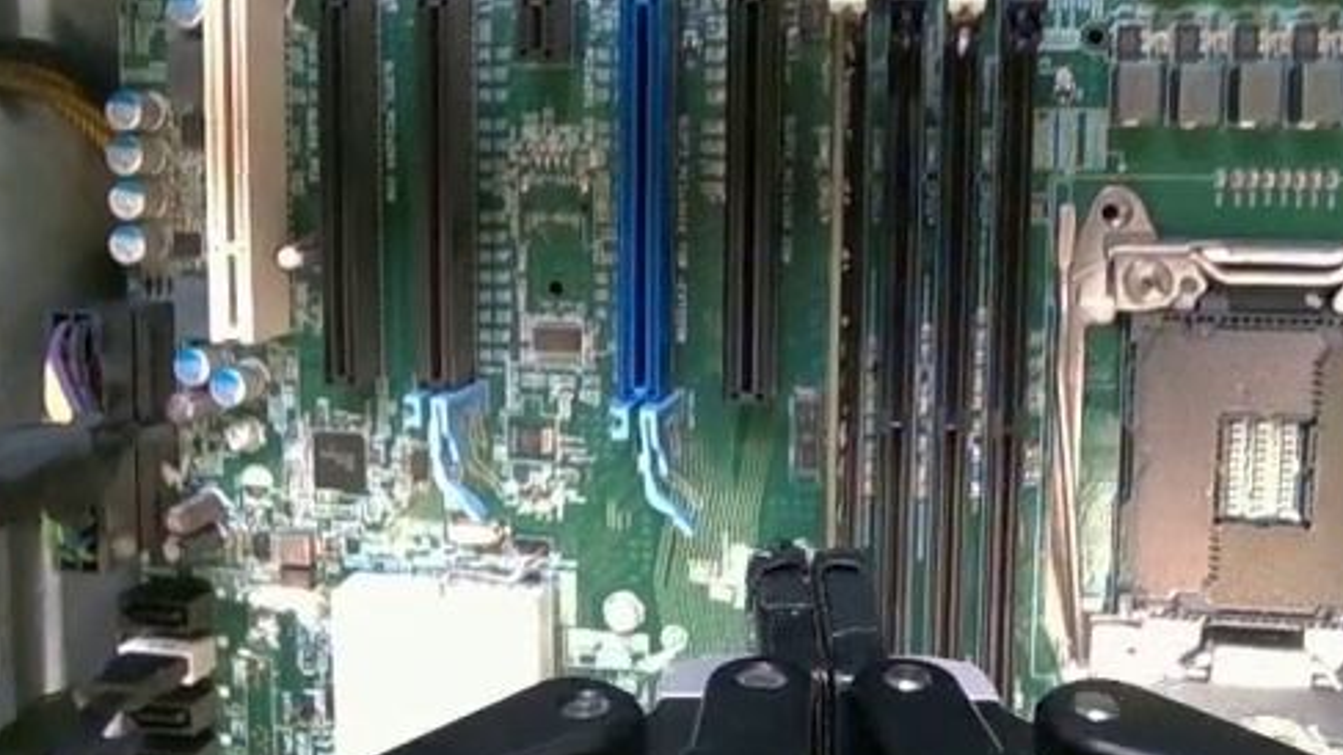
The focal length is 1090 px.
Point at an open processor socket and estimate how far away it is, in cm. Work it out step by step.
Position in the image: (1267, 453)
Edge pixels: (1279, 694), (1287, 243)
Size in the image = sqrt((1287 - 1279)^2 + (694 - 243)^2) = 451 px
Physical size ≈ 8.2 cm
Depth = focal length * physical size / size in the image = 1090 * 8.2 / 451 = 19.8 cm
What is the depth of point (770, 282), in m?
0.204
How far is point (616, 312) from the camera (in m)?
0.214
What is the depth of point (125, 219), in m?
0.219
